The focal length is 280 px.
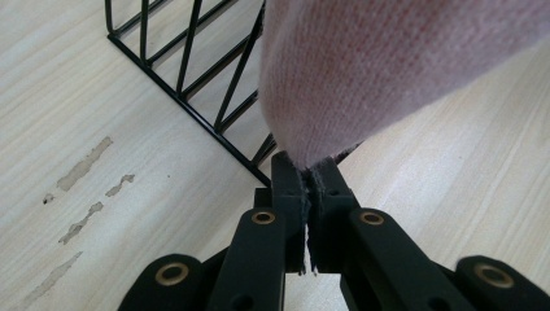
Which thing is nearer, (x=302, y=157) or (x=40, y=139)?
(x=302, y=157)

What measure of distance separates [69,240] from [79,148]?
0.175 ft

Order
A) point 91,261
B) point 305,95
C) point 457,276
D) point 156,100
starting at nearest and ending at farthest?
point 457,276 → point 305,95 → point 91,261 → point 156,100

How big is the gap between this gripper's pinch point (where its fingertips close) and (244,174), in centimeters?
6.8

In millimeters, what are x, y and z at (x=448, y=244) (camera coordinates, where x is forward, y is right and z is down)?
(178, 110, 57)

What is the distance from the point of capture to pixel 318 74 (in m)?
0.073

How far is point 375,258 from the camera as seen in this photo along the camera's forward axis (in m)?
0.058

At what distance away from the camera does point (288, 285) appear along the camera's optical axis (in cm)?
16.3

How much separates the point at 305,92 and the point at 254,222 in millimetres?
38

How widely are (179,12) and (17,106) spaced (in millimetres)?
118

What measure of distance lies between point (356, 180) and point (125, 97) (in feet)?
0.516

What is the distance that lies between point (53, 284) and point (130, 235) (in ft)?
0.147

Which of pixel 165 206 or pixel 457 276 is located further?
pixel 165 206

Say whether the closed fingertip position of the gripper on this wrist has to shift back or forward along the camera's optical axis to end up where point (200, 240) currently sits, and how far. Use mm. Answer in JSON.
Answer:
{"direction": "forward", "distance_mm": 50}

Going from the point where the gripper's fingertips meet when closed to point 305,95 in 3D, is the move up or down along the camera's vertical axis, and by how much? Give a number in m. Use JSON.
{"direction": "up", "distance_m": 0.024}

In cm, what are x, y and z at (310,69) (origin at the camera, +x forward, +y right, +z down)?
(7.3, 0.9, -2.3)

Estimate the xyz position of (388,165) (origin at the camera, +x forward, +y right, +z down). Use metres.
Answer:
(0.186, 0.075, 0.006)

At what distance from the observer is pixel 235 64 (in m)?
0.193

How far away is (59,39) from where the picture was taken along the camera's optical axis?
18.4 cm

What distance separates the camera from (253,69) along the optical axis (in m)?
0.192

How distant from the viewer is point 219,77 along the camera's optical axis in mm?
189

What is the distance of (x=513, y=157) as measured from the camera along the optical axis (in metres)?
0.197

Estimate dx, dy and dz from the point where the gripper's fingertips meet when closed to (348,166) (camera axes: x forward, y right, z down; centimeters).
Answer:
(7.0, 3.8, 0.0)

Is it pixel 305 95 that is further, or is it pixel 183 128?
pixel 183 128

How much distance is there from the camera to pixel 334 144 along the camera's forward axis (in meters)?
0.084

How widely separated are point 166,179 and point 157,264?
118 millimetres

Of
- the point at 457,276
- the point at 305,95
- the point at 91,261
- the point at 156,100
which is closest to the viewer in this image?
the point at 457,276
